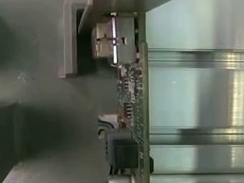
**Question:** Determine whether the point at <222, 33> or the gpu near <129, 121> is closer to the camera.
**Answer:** The gpu near <129, 121>

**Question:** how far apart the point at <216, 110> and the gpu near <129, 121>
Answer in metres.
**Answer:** 0.090 metres

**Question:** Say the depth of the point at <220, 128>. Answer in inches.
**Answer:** 7.8 inches

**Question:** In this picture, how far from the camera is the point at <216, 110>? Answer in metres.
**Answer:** 0.197 metres

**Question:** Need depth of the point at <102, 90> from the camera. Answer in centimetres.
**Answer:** 18.5 centimetres

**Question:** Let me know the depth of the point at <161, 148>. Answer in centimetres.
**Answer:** 19.4 centimetres

